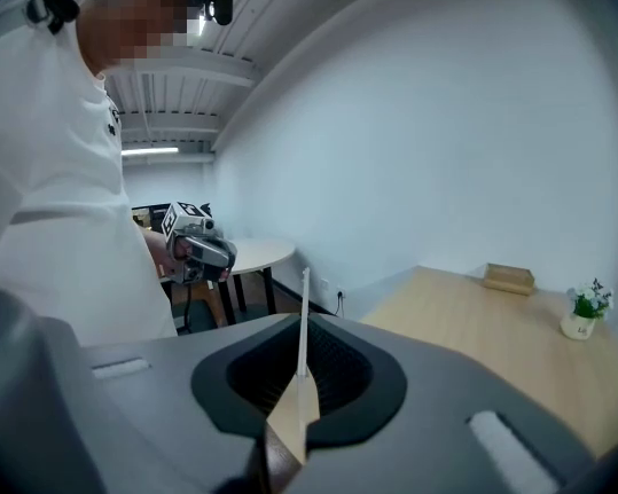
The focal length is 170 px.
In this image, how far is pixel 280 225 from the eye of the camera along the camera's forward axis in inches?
77.41

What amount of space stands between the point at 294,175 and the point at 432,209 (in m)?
1.239

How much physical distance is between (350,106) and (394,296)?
121.9 cm

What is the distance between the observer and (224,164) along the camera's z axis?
3.171 meters

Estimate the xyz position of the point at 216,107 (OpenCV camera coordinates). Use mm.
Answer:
(-1775, -2636, 2432)

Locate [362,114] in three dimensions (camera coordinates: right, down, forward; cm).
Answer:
(36.3, -86.5, 92.2)

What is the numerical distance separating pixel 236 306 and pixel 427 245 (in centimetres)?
201.1

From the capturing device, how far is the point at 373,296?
1.230 meters

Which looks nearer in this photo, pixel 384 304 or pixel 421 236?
pixel 384 304

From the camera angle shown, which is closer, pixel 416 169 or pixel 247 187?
pixel 416 169

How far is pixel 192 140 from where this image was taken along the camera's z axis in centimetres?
371.5

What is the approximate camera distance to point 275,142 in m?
1.694

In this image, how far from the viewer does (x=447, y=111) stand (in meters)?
0.571

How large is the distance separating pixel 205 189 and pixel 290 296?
4285mm

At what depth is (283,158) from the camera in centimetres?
165.4

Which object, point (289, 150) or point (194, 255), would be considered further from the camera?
point (289, 150)

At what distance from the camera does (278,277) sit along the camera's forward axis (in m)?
2.342

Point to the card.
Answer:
(304,324)
